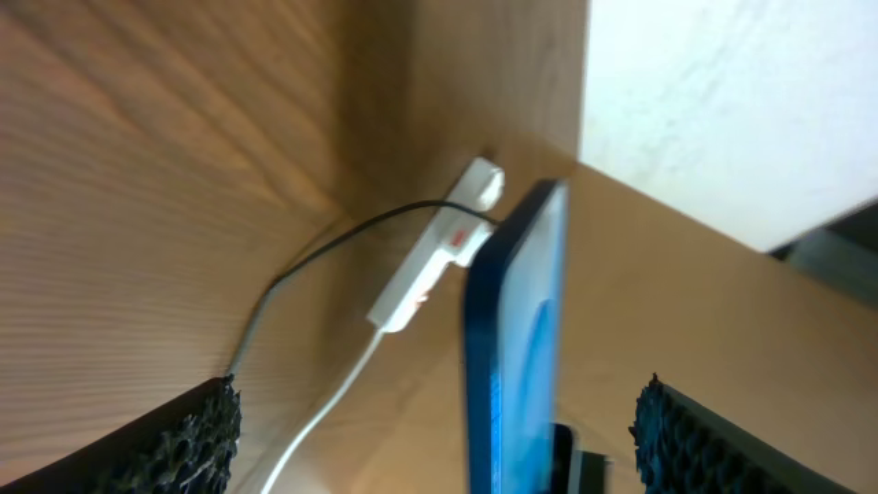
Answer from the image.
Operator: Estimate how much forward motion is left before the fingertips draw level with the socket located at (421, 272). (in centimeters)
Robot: ~32.6 centimeters.
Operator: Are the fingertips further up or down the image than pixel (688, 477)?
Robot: Up.
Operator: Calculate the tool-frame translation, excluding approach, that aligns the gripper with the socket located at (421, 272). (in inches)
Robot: Left by 0.8 inches, down by 5.9 inches.
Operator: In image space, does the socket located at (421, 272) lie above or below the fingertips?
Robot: Above.
